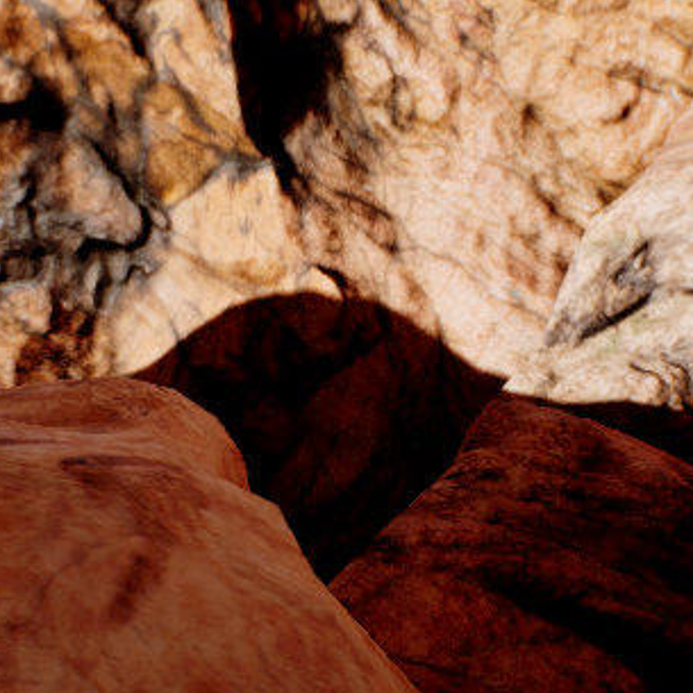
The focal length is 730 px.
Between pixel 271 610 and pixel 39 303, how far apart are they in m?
16.4

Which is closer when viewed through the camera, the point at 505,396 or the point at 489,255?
the point at 505,396

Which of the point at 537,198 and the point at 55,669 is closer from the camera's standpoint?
the point at 55,669

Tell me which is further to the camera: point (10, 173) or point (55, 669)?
point (10, 173)

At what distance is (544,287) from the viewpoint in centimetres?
1522

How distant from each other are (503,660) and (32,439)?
6.63m

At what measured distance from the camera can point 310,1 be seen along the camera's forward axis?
15781mm

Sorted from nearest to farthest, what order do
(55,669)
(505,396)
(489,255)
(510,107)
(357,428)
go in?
(55,669)
(505,396)
(357,428)
(489,255)
(510,107)

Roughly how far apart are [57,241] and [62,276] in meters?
0.80

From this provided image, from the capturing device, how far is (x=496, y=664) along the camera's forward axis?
8.13 metres

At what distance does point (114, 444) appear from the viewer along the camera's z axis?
3970 millimetres

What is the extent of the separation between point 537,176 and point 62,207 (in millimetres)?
10603

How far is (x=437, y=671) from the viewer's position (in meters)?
8.34

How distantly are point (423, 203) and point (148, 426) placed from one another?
1067cm

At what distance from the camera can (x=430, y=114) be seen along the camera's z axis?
16628mm

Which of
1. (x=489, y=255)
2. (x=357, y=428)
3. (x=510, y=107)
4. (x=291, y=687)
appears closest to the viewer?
(x=291, y=687)

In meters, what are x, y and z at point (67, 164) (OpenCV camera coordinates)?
(-6.10, -3.91, 16.31)

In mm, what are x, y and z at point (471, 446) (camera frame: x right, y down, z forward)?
(2000, 1632, 11502)

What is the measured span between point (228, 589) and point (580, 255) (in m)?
12.3

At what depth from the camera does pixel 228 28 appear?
578 inches

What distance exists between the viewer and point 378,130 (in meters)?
17.2

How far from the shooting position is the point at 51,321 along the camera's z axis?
55.6 feet

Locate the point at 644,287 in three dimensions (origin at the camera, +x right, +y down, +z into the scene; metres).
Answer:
(5.52, -1.05, 13.55)
